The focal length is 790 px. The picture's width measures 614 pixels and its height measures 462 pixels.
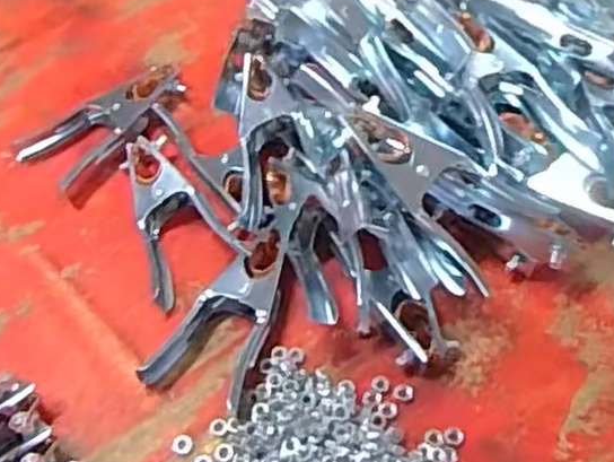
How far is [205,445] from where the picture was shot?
0.55 metres

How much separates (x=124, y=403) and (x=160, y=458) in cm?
5.1

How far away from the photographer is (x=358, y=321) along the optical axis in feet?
1.98

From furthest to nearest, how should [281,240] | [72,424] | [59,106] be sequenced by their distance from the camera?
[59,106] > [281,240] > [72,424]

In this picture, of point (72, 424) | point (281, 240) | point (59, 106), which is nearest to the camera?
point (72, 424)

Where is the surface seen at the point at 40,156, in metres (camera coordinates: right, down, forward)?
(-0.244, -0.068, 0.717)

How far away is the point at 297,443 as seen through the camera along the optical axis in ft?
1.75

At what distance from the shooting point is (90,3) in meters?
0.84

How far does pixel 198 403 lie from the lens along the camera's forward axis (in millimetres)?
574

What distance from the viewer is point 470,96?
0.62 m

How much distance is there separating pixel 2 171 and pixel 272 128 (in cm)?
25.3

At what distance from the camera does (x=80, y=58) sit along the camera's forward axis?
2.615 feet

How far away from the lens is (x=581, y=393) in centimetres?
57.3

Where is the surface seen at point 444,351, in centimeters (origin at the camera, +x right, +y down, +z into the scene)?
(9.8, 8.6, 57.3)

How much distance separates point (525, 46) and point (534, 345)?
0.796 feet

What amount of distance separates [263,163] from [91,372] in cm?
22.3

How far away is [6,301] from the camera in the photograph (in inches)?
24.76

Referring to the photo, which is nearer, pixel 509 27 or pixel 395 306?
pixel 395 306

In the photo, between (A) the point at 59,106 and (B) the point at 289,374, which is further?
(A) the point at 59,106

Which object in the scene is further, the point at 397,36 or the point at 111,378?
the point at 397,36

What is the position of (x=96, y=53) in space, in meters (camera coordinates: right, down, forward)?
(-0.214, -0.181, 0.798)

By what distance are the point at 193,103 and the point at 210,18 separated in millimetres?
137

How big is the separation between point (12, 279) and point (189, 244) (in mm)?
147
